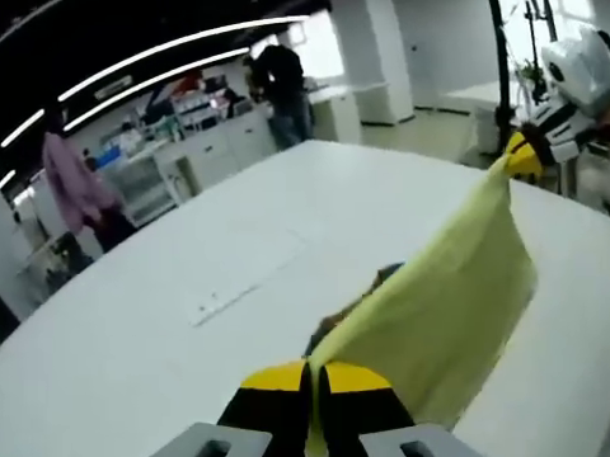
<question>How far is the spot at column 230, row 23 from me, looking through this camera? (in m) Roughly is fine.</question>
<answer>Approx. 3.9 m.</answer>
<question>Depth ordering question: the spot at column 248, row 260 in front of the spot at column 328, row 50 relative to the camera?</question>
<answer>Yes.</answer>
<question>Which is nearest the camera out of the spot at column 333, row 166 and the spot at column 141, row 347?</question>
<answer>The spot at column 141, row 347.</answer>
<question>The spot at column 404, row 41 or the spot at column 168, row 136: which one is nearer the camera?</question>
<answer>The spot at column 404, row 41.</answer>
